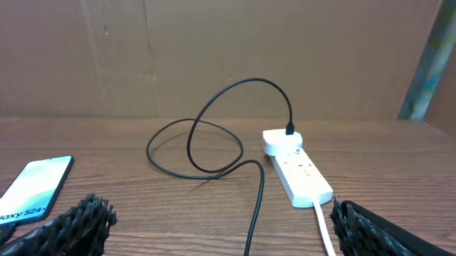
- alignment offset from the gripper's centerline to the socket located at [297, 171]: 11.6cm to the right, 15.2cm down
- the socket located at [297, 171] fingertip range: 31.1cm
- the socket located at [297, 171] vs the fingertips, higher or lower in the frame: Higher
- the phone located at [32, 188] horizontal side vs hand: Left
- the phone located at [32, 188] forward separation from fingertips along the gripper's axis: 21.2cm
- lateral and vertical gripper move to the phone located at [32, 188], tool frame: 30.5cm to the left, 16.6cm down
